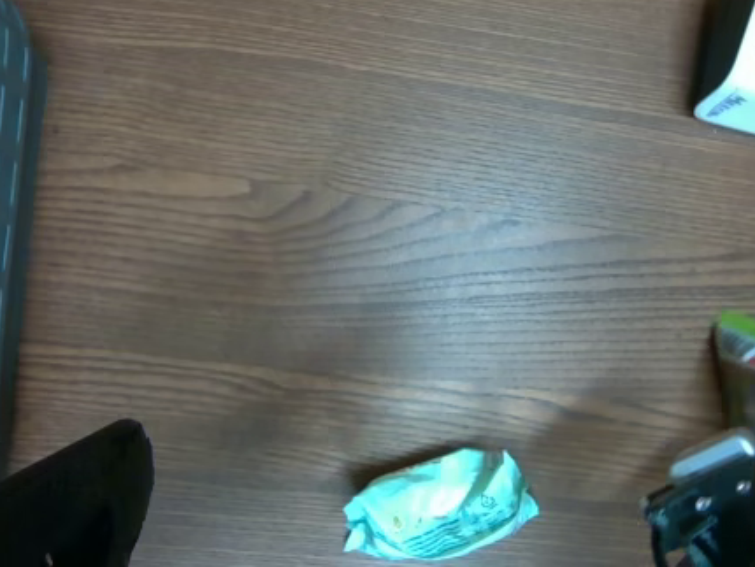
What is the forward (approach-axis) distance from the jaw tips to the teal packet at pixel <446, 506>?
About 17.5 cm
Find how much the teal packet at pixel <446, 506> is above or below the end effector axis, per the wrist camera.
Down 22.2 cm
